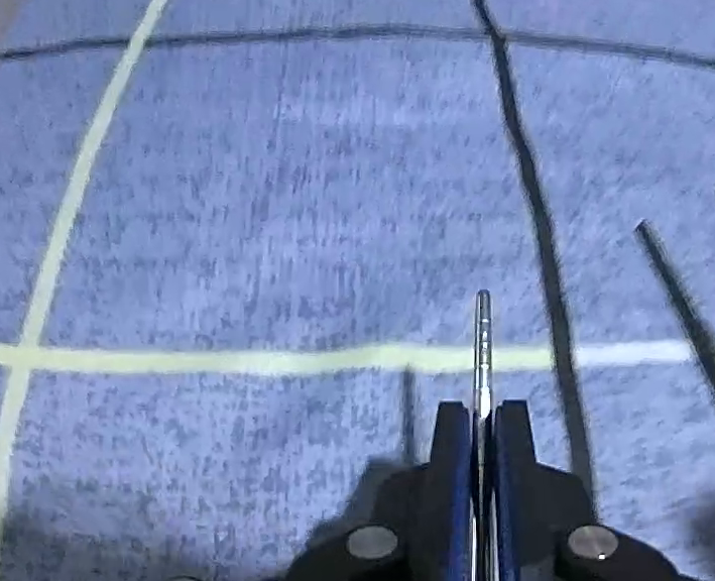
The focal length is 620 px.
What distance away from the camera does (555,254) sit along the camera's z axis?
0.192m

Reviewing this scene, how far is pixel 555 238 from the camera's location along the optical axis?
0.642 ft

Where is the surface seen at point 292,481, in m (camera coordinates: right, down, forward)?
(-0.017, 0.048, 0.151)

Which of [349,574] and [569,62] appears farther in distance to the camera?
[569,62]

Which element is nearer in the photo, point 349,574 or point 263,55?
point 349,574

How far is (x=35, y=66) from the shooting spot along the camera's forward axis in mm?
247

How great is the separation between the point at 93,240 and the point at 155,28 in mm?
124

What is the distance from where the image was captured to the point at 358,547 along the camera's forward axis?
0.263ft

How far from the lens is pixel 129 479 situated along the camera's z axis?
15.0 cm

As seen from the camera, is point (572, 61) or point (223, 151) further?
point (572, 61)

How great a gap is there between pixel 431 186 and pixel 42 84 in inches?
6.98

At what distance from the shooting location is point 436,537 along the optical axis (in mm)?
82

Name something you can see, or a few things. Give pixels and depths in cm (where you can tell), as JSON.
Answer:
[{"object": "thin metal chopstick", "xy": [483, 349]}, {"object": "blue tablecloth", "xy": [306, 131], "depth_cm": 22.1}]

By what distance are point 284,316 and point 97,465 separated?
0.226 ft

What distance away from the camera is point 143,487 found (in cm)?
14.9

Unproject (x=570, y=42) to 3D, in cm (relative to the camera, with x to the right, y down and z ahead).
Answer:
(9.6, -11.6, 26.1)

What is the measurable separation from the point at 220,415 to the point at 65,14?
23.4 centimetres

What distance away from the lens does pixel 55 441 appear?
155 mm
